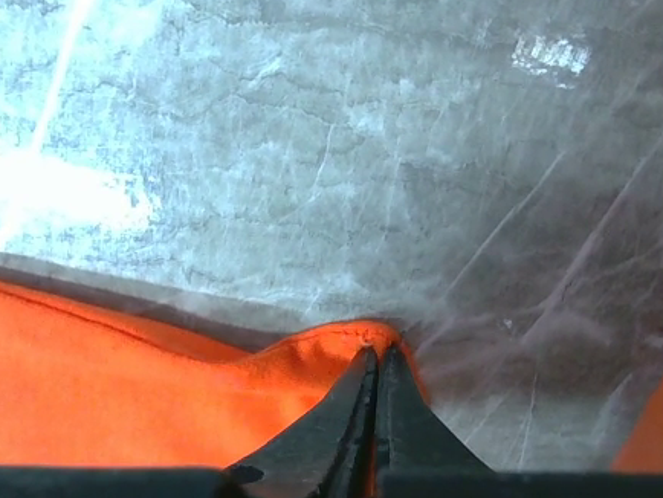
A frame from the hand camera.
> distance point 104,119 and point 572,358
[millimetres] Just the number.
122
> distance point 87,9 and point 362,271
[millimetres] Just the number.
75
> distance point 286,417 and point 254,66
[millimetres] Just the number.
87
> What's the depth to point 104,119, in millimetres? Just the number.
128
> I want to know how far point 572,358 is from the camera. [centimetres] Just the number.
14.9
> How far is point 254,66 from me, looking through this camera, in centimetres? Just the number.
12.3
